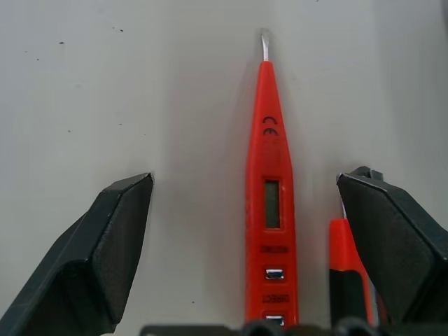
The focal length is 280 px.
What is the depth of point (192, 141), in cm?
10.4
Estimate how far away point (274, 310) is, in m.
0.092
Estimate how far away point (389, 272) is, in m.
0.072
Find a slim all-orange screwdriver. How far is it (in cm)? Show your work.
Pixel: (269, 188)
Endpoints: (246, 178), (292, 178)
Apparent size = 292 - 246 = 46 px
True size ≈ 1.7 cm
Distance from the camera = focal length * true size / apparent size = 280 * 1.7 / 46 = 10.3 cm
